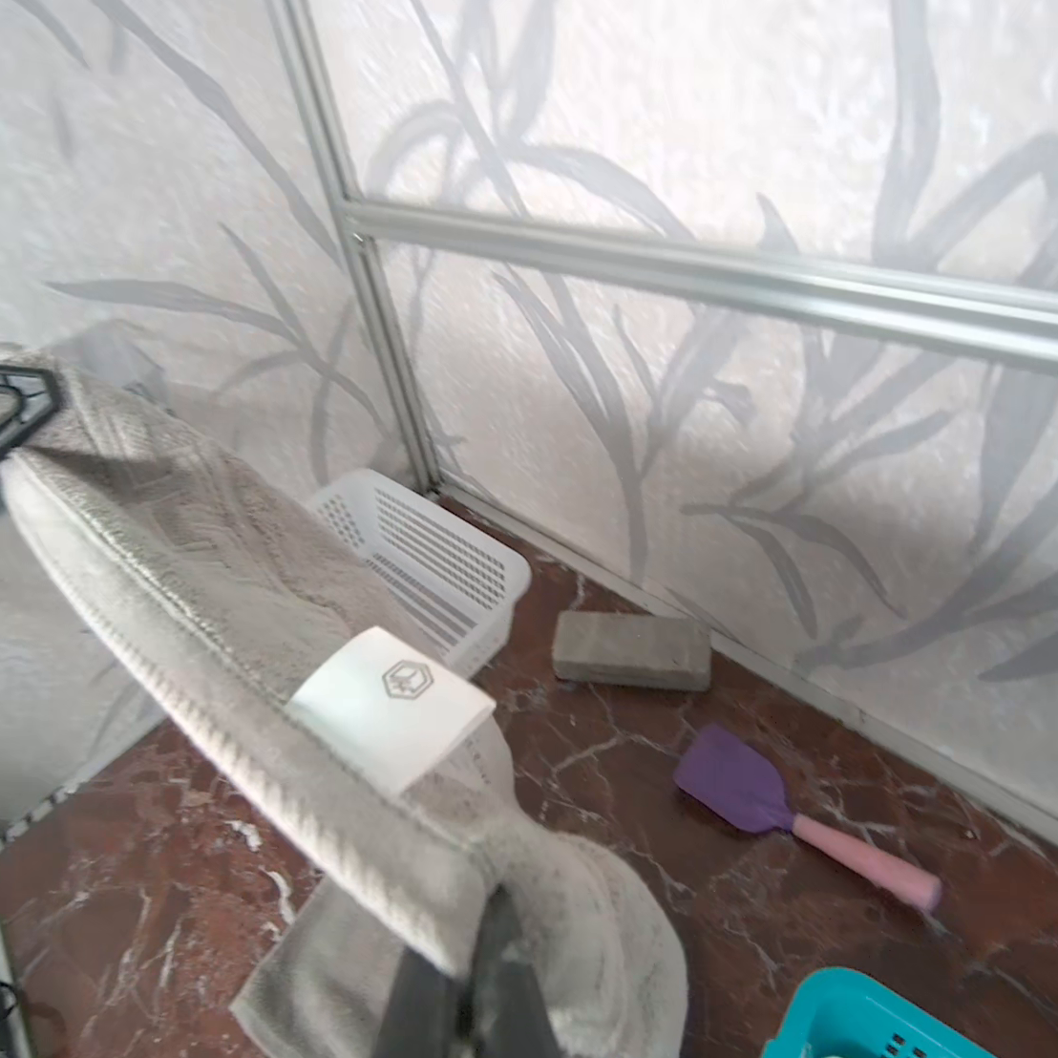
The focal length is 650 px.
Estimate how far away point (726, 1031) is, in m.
0.479
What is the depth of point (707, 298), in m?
0.494
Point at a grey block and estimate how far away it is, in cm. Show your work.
Location: (634, 650)
Endpoints: (553, 643), (711, 657)
Size in pixels = sqrt((711 - 553)**2 + (657 - 643)**2) = 159 px
Real size ~ 16.3 cm
Depth = focal length * real size / size in pixels = 650 * 16.3 / 159 = 66.6 cm
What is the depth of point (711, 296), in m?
0.488
